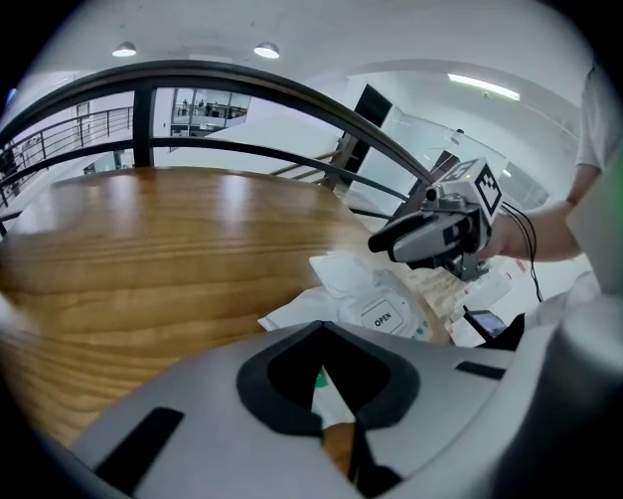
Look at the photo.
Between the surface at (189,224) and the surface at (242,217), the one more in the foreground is the surface at (189,224).
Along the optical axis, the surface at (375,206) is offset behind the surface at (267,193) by 330.1 cm.
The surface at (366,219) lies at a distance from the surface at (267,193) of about 275.2 cm.
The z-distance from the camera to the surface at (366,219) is 279.0 cm.
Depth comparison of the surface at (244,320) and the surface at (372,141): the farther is the surface at (372,141).
